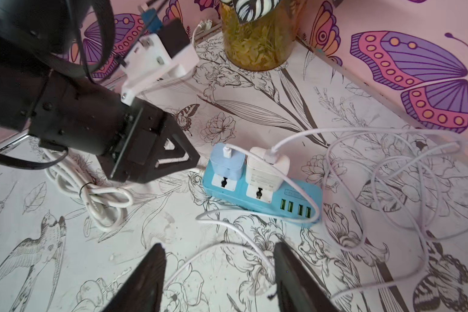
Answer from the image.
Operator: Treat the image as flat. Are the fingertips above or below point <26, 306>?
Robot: above
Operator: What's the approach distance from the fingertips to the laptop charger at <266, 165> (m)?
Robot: approximately 0.132 metres
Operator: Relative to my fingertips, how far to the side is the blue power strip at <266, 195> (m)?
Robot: 0.061 metres to the right
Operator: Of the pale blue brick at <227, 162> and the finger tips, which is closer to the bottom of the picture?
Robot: the finger tips
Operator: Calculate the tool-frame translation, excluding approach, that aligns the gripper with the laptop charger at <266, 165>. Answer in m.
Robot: 0.052 metres to the right / 0.040 metres down
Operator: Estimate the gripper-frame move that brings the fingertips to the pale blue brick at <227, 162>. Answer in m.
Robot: 0.009 metres to the right / 0.049 metres down / 0.153 metres forward
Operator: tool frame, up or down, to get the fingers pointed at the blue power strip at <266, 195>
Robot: down
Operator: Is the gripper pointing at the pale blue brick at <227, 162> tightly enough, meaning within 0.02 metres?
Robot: no
